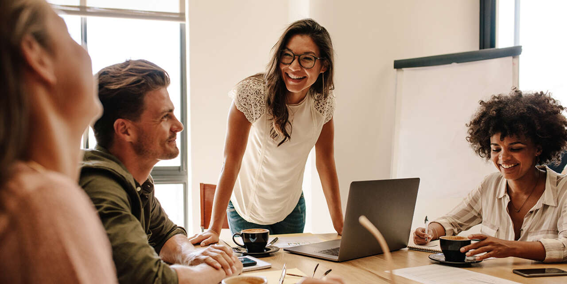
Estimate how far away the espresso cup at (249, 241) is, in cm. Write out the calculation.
Edges: (232, 238), (268, 238)
Real size ≈ 11.9 cm
Apparent size = 268 − 232 = 36 px
Focal length ≈ 450 px
Depth = focal length × real size ÷ apparent size = 450 × 11.9 ÷ 36 = 148.8 cm
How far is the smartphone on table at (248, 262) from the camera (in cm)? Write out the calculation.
Edges: (241, 262), (256, 262)
Real size ≈ 4.6 cm
Apparent size = 256 − 241 = 15 px
Depth = focal length × real size ÷ apparent size = 450 × 4.6 ÷ 15 = 138.0 cm
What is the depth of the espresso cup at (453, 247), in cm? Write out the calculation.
Edges: (439, 243), (471, 243)
Real size ≈ 9.5 cm
Apparent size = 471 − 439 = 32 px
Depth = focal length × real size ÷ apparent size = 450 × 9.5 ÷ 32 = 133.6 cm
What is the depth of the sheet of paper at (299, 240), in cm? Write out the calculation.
Edges: (273, 245), (323, 238)
Real size ≈ 19.4 cm
Apparent size = √((323 − 273)² + (245 − 238)²) = 50 px
Depth = focal length × real size ÷ apparent size = 450 × 19.4 ÷ 50 = 174.6 cm
